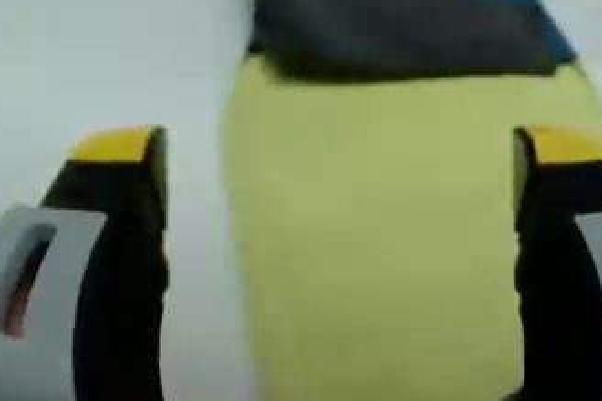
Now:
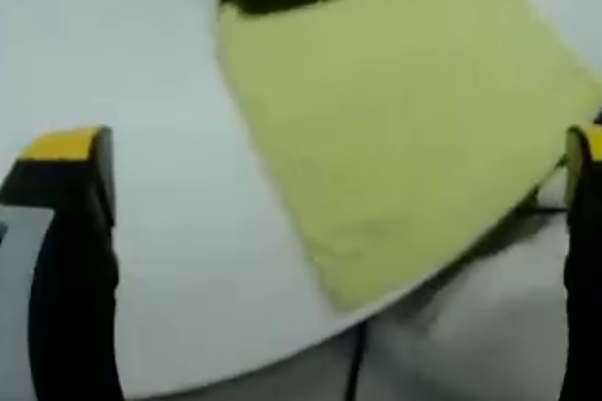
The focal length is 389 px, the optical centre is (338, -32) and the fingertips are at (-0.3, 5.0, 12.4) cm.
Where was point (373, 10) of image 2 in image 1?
[431, 103]
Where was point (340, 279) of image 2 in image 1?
out of view
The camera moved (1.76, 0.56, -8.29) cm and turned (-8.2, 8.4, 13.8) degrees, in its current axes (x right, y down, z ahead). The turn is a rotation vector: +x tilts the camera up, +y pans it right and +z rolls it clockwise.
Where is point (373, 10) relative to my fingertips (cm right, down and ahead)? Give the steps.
Same point in image 1: (431, 103)
Lens distortion: too large to triangulate
Estimated depth: about 35.7 cm
Right of the camera = (x - centre x) * depth / focal length = (373 - 338) * 35.7 / 389 = 3.2 cm
Down from the camera = (y - centre y) * depth / focal length = (10 - (-32)) * 35.7 / 389 = 3.9 cm
From the fingertips = (right, down, depth) - fingertips = (3.2, 3.9, 35.7) - (-0.3, 5.0, 12.4) = (3.5, -1.1, 23.3) cm
Is that point where the fingertips would close? no
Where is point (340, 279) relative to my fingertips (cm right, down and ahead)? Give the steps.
Same point in image 1: out of view, so can't triangulate
Estimated depth: about 18.2 cm
Right of the camera: about 0.1 cm
Down from the camera: about 19.2 cm
From the fingertips = (right, down, depth) - fingertips = (0.1, 19.2, 18.2) - (-0.3, 5.0, 12.4) = (0.4, 14.2, 5.8) cm
Is that point where the fingertips would close? no
